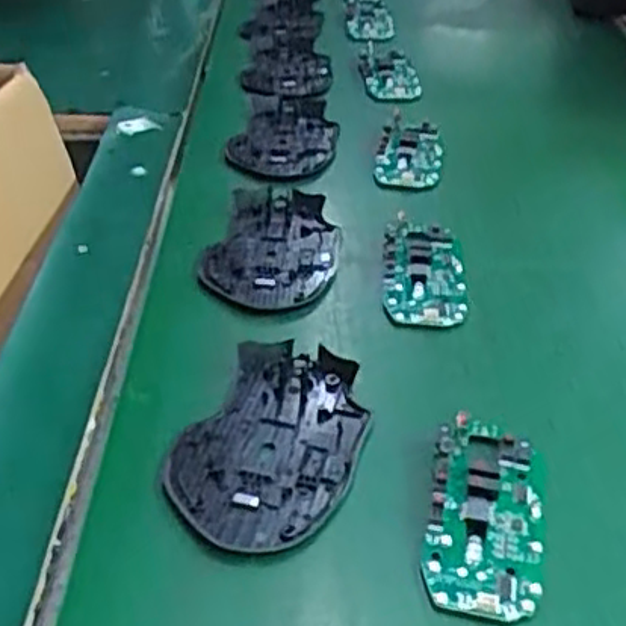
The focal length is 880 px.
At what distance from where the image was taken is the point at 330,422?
398 mm

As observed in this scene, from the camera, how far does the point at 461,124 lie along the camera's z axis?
638 mm

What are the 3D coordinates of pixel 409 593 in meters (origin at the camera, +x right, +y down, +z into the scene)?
(0.035, 0.103, 0.332)

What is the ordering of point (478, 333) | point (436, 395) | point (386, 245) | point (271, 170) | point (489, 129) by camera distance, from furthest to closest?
point (489, 129)
point (271, 170)
point (386, 245)
point (478, 333)
point (436, 395)

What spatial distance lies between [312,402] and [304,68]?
356 mm

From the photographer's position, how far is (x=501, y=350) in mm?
445

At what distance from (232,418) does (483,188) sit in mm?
259

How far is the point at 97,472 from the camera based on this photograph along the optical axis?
1.240 feet

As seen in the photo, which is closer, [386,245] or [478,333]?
[478,333]

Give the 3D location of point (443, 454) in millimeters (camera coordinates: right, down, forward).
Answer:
(55, 60, 378)

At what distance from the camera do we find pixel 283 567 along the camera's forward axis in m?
0.338

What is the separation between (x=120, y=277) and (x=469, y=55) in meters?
0.417

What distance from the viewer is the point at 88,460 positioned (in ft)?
1.250

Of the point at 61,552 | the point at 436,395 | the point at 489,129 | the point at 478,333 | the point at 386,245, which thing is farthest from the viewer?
the point at 489,129

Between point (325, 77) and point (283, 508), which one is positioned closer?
point (283, 508)

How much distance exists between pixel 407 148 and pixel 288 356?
22.6cm

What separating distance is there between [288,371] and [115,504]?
0.100 metres

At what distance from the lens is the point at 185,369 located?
422mm

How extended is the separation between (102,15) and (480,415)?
514mm

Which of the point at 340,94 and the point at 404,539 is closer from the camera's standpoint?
the point at 404,539

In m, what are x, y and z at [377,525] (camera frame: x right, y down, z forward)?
(0.025, 0.083, 0.352)

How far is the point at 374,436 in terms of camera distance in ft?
1.289

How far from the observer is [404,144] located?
1.940ft
